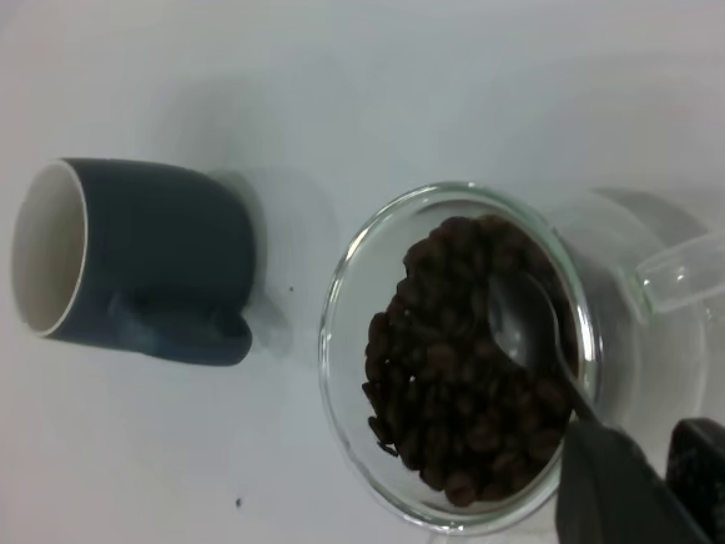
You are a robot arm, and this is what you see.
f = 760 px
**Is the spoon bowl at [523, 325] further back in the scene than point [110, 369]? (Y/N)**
N

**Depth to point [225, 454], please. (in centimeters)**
38.1 cm

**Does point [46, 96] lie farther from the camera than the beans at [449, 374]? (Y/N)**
Y

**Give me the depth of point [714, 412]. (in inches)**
8.9 in

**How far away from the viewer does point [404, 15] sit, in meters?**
0.325 m

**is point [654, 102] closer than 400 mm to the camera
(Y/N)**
Y

